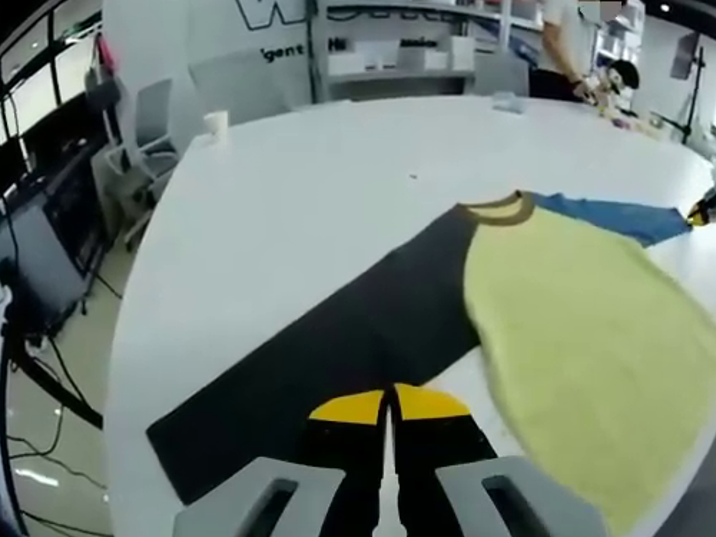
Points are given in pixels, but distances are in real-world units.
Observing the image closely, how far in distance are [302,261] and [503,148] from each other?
0.522 m

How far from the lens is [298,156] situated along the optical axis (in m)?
0.588

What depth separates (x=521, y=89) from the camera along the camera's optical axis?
1.828m

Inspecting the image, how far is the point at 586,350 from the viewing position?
229mm

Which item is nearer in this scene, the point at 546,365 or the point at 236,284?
the point at 546,365

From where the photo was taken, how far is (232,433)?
210 mm

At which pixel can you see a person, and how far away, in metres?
(569, 35), 0.894 metres

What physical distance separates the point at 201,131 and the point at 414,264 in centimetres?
252.3

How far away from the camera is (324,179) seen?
0.505 m

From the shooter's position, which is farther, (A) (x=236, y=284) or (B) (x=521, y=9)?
(B) (x=521, y=9)

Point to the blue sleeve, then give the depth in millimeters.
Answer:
(605, 214), 385 millimeters

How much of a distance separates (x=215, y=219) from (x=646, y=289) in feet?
2.081

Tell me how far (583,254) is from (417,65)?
2.289 m

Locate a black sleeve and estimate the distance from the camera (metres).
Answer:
(318, 357), 0.262 metres

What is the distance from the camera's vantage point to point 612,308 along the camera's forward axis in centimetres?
25.6

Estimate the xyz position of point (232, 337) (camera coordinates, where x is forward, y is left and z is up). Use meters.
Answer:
(0.283, 0.127, -0.070)

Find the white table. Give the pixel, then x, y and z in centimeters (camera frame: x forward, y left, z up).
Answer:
[289, 192], at (47.9, 11.3, 12.2)

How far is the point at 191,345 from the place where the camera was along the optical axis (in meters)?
0.276

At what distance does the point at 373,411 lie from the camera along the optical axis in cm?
8.4

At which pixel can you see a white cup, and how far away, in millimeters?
(215, 126), 686 millimeters

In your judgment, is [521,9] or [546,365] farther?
[521,9]

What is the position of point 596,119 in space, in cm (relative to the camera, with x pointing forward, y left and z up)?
(90.4, -102.6, 64.5)
